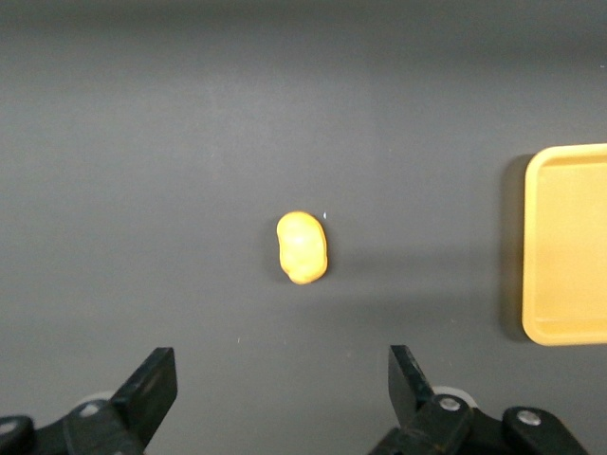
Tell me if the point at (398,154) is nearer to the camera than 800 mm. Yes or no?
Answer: yes
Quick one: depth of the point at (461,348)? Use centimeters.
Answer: 52.6
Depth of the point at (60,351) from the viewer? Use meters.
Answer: 0.540
